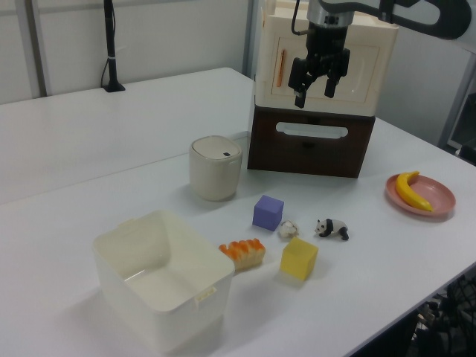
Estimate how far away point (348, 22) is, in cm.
84.8
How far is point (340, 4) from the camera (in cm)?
70.1
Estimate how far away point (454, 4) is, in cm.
59.5
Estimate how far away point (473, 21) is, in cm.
59.8
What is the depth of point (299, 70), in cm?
88.6
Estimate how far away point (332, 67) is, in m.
0.924
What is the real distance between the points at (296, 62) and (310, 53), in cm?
3.5
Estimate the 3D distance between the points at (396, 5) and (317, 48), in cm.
24.5
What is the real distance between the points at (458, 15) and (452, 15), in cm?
0.7
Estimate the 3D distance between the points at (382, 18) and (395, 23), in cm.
2.1
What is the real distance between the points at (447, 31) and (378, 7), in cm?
10.5
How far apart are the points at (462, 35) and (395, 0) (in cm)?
10.4
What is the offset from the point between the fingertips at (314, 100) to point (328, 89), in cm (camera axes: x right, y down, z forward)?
3.2, -2.8, 1.8
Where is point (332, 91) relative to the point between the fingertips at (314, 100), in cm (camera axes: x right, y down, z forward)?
3.9, -2.1, 1.2
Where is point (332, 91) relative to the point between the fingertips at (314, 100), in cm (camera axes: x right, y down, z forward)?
4.0, -2.1, 1.0
